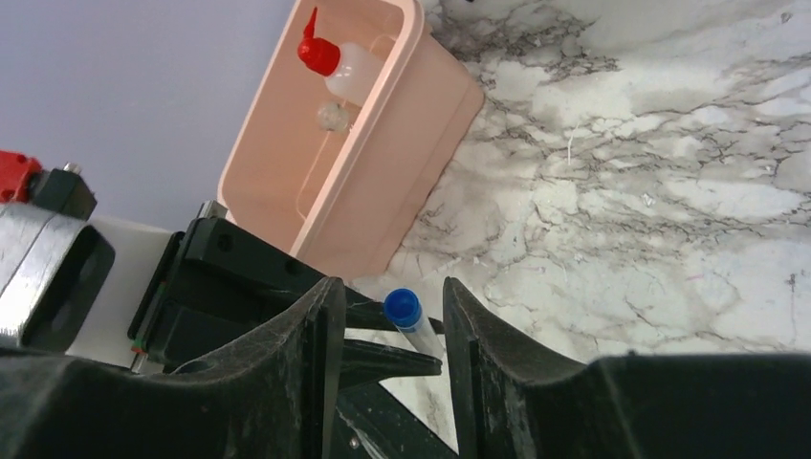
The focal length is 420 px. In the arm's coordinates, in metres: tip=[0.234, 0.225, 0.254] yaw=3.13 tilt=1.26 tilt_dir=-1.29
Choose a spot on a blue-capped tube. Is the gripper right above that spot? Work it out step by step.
Blue-capped tube: pixel (401, 305)
Going straight down, the gripper lands at: (609, 316)
Error right in the image ≈ -0.003 m
Error up in the image ≈ -0.007 m (measured in the arm's xy plane; from this camera angle, the point appears above the landing spot)
Image right, in the arm's axes = (cos(yaw), sin(yaw)) = (cos(3.13), sin(3.13)) = (-1.000, 0.012)
Image up, in the arm's axes = (-sin(yaw), cos(yaw)) = (-0.012, -1.000)
Move = error right × image right + error up × image up = -0.003 × (-1.000, 0.012) + (-0.007) × (-0.012, -1.000) = (0.003, 0.007) m
Goal = tip + move = (0.234, 0.225) + (0.003, 0.007) = (0.237, 0.232) m
Distance to move = √(0.003² + 0.007²) = 0.008 m
Lined up (within 0.02 m)? 0.008 < 0.02, so yes
